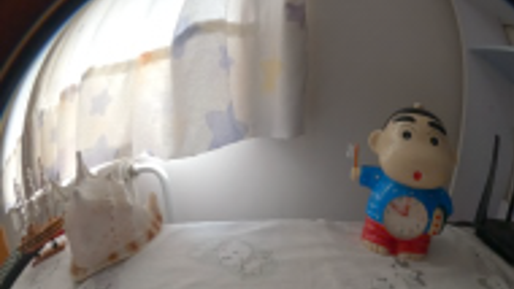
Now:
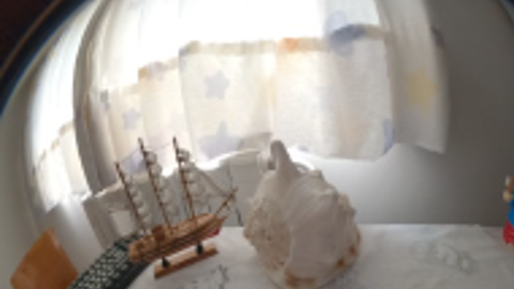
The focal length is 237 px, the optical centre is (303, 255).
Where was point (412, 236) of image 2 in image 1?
[209, 233]
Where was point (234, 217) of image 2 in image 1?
hidden
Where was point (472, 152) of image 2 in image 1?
[349, 140]
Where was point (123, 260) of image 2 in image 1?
[21, 251]
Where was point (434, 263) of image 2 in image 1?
[206, 261]
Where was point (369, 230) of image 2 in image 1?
[169, 228]
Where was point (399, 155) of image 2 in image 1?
[252, 150]
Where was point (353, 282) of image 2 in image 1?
[114, 275]
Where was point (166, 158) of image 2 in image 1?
[65, 168]
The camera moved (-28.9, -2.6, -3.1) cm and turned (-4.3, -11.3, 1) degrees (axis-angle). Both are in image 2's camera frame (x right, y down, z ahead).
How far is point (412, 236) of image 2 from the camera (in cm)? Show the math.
Match in image 1: (209, 233)
Lens distortion: too large to triangulate
Depth ≈ 41.8 cm
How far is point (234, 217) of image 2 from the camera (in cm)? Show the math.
Match in image 1: hidden, so can't triangulate
Depth ≈ 61.8 cm
